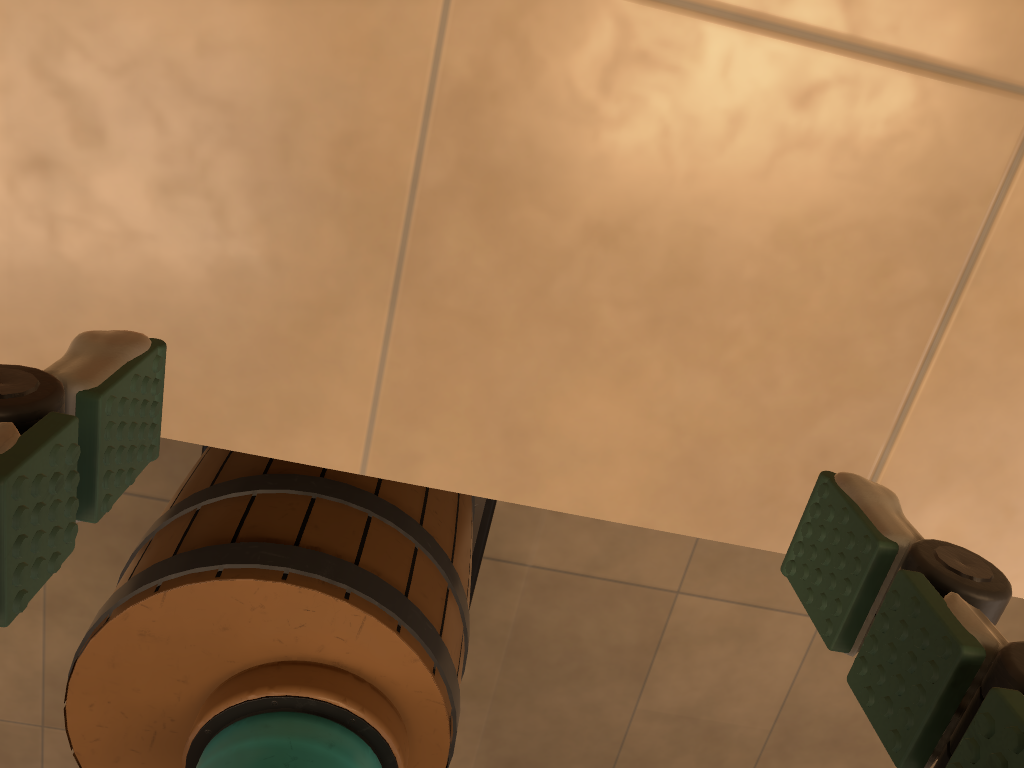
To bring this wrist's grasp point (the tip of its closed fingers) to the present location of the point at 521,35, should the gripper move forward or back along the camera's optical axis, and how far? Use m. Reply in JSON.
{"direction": "forward", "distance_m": 0.250}

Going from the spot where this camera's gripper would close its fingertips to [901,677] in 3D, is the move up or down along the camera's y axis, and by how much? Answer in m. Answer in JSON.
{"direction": "down", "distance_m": 0.028}

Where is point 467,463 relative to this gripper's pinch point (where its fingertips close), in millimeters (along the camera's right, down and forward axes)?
(-23, 33, 339)

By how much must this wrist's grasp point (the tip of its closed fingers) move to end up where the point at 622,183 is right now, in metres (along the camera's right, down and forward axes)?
(0.060, -0.117, 0.278)

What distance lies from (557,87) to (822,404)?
233mm

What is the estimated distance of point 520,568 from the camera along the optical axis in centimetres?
159.4

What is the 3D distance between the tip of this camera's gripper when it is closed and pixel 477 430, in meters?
0.331

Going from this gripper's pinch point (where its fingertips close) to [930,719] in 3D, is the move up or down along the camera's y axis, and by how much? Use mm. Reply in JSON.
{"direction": "down", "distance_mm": 31}

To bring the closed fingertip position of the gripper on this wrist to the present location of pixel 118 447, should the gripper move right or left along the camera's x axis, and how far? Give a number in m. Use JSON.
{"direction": "left", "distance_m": 0.057}

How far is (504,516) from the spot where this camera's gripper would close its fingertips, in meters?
1.418

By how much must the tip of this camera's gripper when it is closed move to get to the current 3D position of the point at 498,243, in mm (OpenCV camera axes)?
(-4, -88, 288)

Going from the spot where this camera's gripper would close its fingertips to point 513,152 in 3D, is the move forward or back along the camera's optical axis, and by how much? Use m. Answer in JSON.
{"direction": "forward", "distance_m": 0.271}

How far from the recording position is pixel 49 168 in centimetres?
41.8

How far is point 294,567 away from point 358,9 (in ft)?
1.599

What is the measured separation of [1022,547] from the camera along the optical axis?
0.518 meters

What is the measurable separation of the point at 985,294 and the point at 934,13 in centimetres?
15.1

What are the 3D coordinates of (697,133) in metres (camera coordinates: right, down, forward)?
(0.094, -0.126, 0.418)

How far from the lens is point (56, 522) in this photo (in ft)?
0.363

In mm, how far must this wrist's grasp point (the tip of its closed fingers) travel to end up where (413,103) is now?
305

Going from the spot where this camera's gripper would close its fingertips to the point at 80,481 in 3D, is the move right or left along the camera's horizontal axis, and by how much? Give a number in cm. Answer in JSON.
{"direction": "left", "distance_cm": 6.0}
